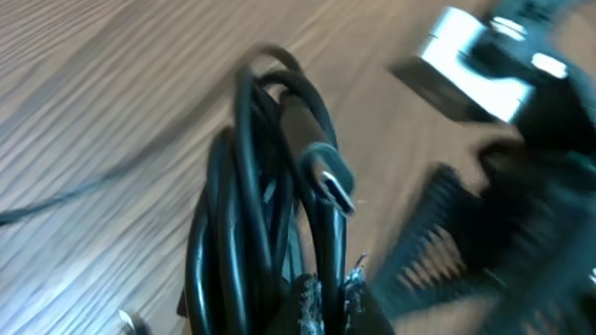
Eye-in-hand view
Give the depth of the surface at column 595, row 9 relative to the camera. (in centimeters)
73 centimeters
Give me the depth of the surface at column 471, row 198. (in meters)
0.21 meters
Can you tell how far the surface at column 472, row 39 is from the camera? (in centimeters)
15 centimeters
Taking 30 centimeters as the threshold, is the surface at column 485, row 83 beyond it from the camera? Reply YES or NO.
NO
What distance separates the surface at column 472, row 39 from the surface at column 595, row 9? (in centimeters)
78 centimeters
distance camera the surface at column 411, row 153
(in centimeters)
44 centimeters
